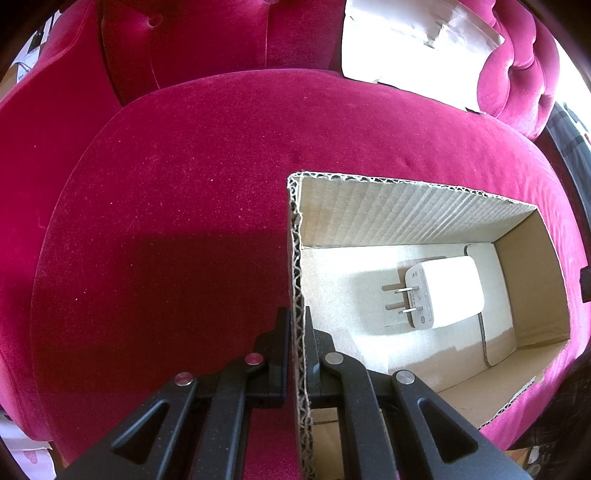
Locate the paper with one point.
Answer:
(414, 41)

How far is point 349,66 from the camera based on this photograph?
23.5 centimetres

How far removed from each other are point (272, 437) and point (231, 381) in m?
0.075

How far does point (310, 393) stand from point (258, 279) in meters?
0.083

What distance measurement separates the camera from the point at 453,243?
5.96 inches

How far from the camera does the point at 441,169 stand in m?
0.185

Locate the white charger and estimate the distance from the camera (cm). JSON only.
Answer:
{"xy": [443, 294], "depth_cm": 11.3}

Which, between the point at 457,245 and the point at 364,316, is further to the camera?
the point at 457,245

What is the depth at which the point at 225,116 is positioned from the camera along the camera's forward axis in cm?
19.8

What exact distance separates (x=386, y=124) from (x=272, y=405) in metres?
0.263

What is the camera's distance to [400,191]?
95mm

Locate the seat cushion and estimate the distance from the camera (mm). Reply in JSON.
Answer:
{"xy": [166, 185], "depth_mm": 162}

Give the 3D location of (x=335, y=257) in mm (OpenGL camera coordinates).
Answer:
(28, -2, -144)

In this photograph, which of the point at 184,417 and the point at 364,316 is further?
the point at 364,316

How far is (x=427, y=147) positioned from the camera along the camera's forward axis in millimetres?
196

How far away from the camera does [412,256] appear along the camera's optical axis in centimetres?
14.7

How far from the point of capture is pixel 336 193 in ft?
0.320

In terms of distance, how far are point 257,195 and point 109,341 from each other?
6.11 inches

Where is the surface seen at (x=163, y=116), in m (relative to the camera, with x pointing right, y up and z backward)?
(-0.154, 0.166, -0.203)
